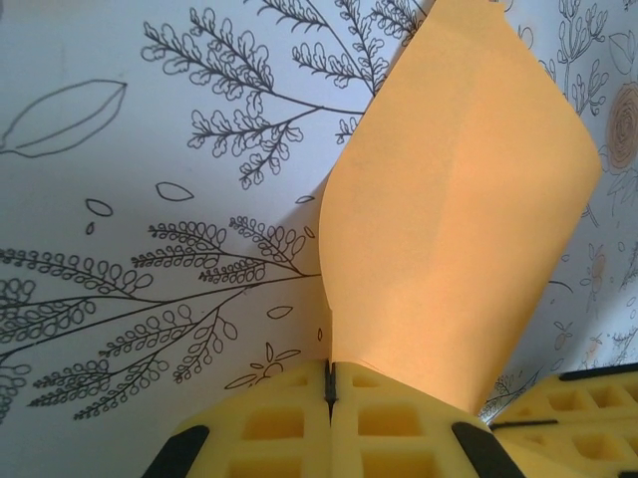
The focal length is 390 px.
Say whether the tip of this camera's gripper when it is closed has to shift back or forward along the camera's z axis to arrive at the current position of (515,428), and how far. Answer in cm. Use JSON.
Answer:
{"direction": "forward", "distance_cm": 3.1}

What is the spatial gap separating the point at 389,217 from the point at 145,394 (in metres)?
0.069

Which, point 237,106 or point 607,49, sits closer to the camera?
point 237,106

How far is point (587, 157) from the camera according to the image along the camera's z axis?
150 millimetres

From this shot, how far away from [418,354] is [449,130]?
0.065m

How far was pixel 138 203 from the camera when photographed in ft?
0.236

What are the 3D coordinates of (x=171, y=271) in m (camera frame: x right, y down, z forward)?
(-0.030, 0.006, 0.078)

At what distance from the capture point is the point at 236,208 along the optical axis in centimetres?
8.2

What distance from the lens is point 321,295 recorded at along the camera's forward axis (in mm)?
99

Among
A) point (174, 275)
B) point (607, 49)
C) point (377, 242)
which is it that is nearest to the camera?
point (174, 275)

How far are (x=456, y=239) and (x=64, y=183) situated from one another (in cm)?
9.7

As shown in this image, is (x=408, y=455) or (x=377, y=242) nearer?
(x=408, y=455)

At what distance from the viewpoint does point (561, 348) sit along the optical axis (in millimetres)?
182

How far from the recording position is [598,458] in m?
0.115

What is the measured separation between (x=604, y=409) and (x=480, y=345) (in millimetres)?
42

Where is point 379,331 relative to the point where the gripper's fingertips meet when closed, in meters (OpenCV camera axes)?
(0.014, -0.009, 0.012)

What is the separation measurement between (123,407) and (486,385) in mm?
116

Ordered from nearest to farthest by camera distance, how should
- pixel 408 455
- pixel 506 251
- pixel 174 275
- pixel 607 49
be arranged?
pixel 408 455
pixel 174 275
pixel 506 251
pixel 607 49

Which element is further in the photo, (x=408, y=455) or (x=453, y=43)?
(x=453, y=43)

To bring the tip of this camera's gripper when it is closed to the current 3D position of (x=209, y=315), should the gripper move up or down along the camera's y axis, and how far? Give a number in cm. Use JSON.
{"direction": "up", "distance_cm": 1.8}

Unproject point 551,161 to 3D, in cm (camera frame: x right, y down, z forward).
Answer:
(7.9, -2.7, 13.2)

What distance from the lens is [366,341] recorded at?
0.105 metres

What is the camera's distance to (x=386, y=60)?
0.096 m

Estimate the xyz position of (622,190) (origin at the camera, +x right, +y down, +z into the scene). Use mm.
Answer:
(146, -24, 186)

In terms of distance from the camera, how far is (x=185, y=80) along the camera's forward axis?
7.2cm

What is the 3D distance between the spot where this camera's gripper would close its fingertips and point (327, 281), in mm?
24
